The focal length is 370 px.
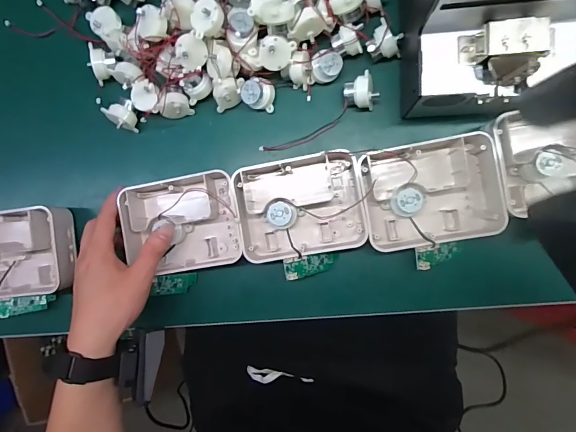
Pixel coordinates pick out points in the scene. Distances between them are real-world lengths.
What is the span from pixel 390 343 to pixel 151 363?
0.294 m

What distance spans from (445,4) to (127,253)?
36.8cm

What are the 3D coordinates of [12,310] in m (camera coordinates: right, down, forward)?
(-0.318, 0.110, 0.417)

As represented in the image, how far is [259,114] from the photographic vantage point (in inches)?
16.41

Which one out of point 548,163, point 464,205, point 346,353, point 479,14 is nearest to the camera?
point 479,14

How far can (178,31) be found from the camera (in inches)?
15.28

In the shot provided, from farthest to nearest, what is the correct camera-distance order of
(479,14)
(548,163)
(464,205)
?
(464,205)
(548,163)
(479,14)

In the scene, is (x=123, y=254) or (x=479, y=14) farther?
(x=123, y=254)

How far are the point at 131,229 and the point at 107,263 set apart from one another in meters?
0.054

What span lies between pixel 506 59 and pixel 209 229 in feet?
1.049

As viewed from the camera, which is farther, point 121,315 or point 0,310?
point 0,310

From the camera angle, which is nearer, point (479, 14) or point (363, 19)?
point (479, 14)

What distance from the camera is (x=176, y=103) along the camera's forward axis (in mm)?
400

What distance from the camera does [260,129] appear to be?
16.66 inches

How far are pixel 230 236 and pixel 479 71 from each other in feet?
0.929

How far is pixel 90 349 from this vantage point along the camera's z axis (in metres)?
0.332

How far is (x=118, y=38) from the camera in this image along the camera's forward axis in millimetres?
405

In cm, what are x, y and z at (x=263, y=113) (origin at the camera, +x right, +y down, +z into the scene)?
(-2.8, -11.5, 41.7)

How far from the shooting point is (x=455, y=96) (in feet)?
1.093

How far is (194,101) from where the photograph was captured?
41.5 centimetres

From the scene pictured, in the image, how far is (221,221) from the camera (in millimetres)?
420

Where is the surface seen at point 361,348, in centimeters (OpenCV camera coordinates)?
(9.5, 17.3, 49.3)

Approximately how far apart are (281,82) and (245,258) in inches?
7.63
